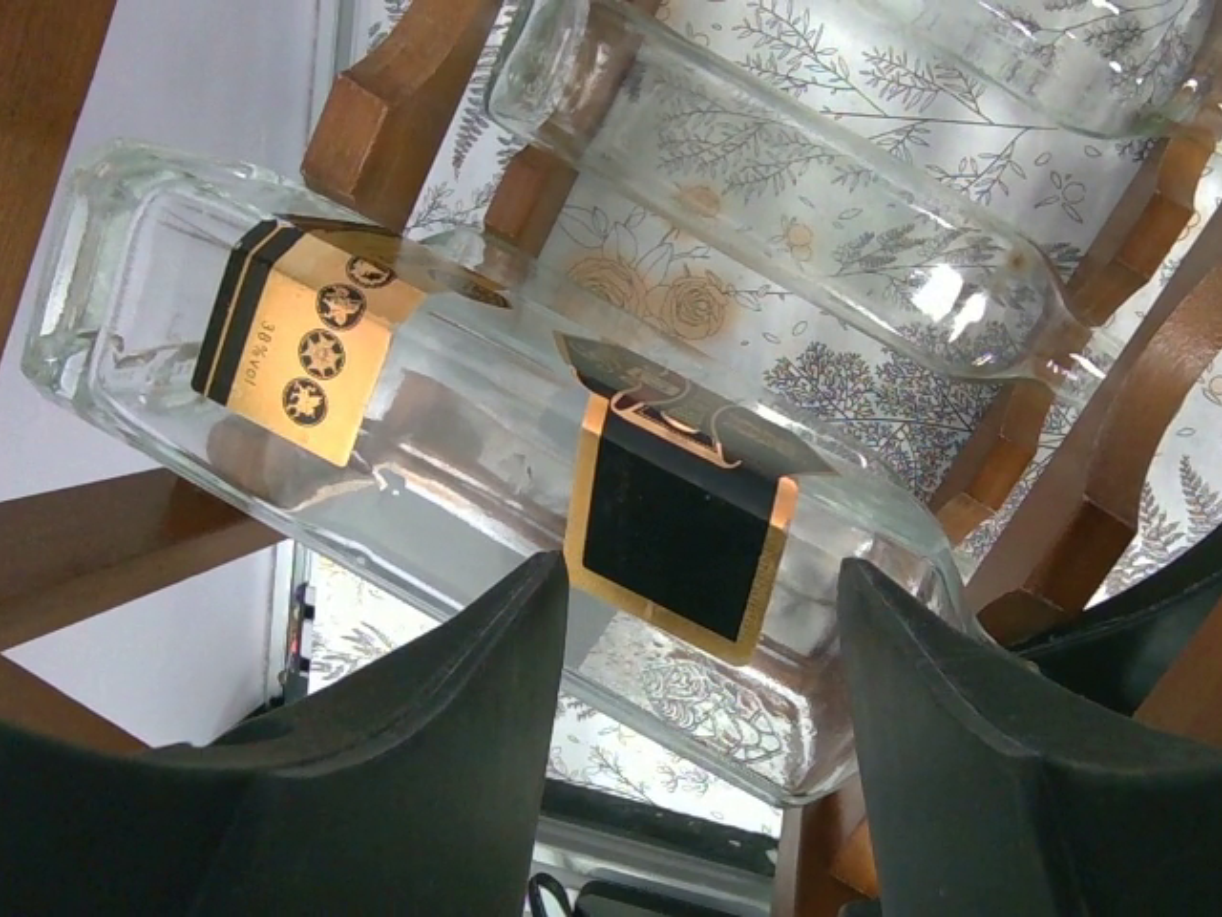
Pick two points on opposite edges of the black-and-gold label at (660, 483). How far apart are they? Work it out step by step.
Actual span ≈ 4.8 cm
Endpoints: (603, 599), (707, 391)
Apparent span = sqrt((707 - 603)^2 + (599 - 391)^2) = 233 px
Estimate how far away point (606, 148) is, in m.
0.338
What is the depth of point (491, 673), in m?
0.097
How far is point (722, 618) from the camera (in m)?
0.156
